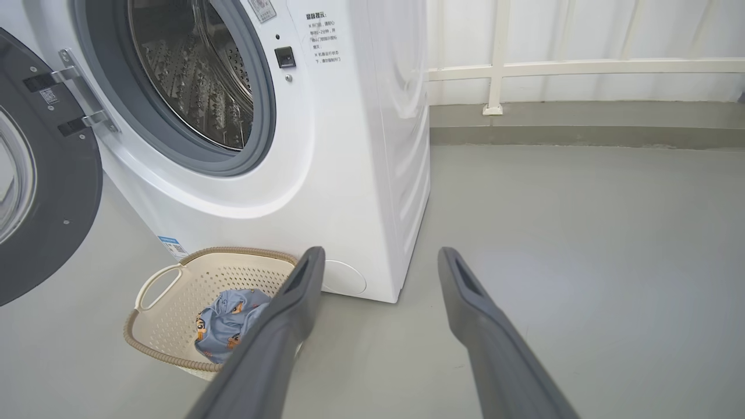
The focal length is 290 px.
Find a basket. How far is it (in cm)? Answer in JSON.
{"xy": [216, 269], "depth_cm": 60.9}
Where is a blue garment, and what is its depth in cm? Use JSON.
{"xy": [226, 319], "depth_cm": 50.9}
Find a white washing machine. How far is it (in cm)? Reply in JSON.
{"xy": [200, 117], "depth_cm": 53.7}
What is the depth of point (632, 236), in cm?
62.5
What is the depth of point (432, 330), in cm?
52.6
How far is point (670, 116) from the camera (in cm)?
89.2
